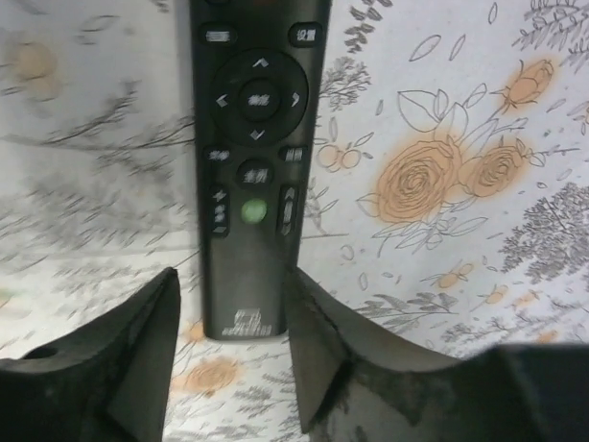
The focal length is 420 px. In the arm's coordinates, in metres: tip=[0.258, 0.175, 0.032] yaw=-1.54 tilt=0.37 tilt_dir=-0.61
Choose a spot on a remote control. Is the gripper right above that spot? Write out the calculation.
Remote control: at (256, 28)
Where the gripper would land: (226, 259)
Offset right in the picture ≈ 0.009 m
Offset up in the picture ≈ 0.080 m
Picture right, in the arm's axes = (cos(yaw), sin(yaw)) = (cos(-1.54), sin(-1.54)) = (0.031, -1.000)
Picture up, in the arm's axes = (-sin(yaw), cos(yaw)) = (1.000, 0.031)
Move = offset right · picture right + offset up · picture up = 0.009 · (0.031, -1.000) + 0.080 · (1.000, 0.031) = (0.080, -0.007) m
New position = tip + move = (0.258, 0.175) + (0.080, -0.007) = (0.338, 0.168) m
Distance to move = √(0.080² + (-0.007)²) = 0.080 m
Lined up (within 0.02 m)? 0.080 ≥ 0.02, so no
